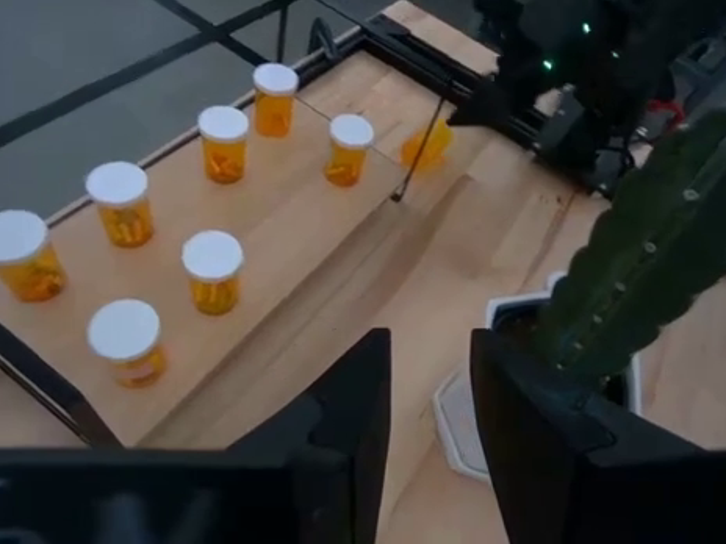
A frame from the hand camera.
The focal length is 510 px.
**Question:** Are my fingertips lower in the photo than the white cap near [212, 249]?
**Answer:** yes

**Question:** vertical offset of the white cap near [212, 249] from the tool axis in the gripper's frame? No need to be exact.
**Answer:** 7 centimetres down

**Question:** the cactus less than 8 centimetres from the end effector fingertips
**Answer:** no

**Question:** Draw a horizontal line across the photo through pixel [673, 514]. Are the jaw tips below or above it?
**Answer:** above

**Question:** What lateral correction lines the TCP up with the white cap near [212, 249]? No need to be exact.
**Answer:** 15 centimetres to the left

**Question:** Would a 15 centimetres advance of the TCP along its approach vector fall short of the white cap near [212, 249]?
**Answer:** yes

